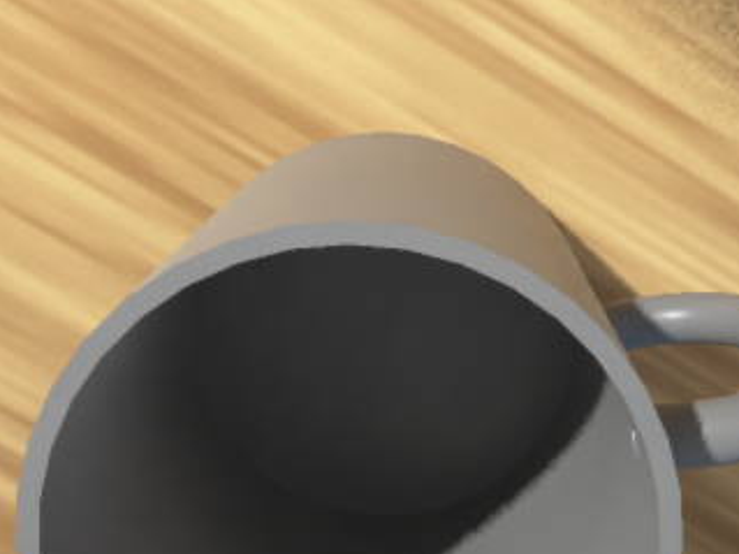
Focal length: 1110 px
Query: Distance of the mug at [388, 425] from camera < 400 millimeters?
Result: yep
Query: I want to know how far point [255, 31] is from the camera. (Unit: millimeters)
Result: 227 millimeters
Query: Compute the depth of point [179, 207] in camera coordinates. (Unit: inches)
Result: 9.3 inches
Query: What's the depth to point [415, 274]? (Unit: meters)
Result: 0.234 meters
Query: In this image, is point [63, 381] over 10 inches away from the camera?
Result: nope
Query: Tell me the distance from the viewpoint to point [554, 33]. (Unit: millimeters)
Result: 224 millimeters
